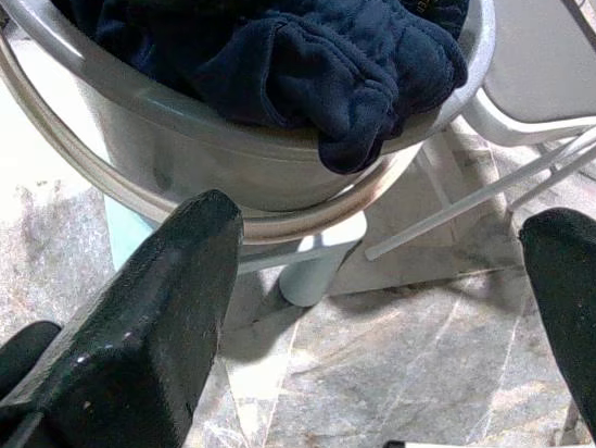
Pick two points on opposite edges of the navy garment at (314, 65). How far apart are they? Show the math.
Actual size: about 16.0 cm
Endpoints: (131, 65), (465, 65)
Size in the image = 465 - 131 = 334 px
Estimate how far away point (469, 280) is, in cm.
97.1
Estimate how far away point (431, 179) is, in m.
1.041
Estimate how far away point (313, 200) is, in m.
0.344
